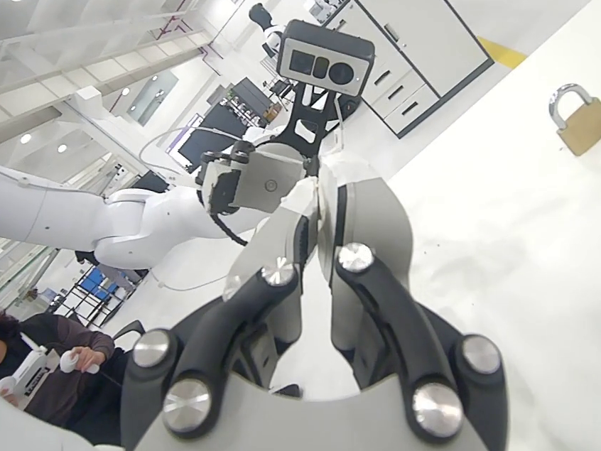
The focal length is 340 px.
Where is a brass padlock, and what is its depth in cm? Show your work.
Pixel: (589, 123)
Endpoints: (557, 131), (598, 99)
Apparent span = √((598 − 557)² + (131 − 99)²) = 52 px
Real span ≈ 4.4 cm
Distance = focal length × real span ÷ apparent span = 340 × 4.4 ÷ 52 = 28.8 cm
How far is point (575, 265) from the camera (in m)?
0.249
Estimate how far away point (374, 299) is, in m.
0.079
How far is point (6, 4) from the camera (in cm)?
358.9
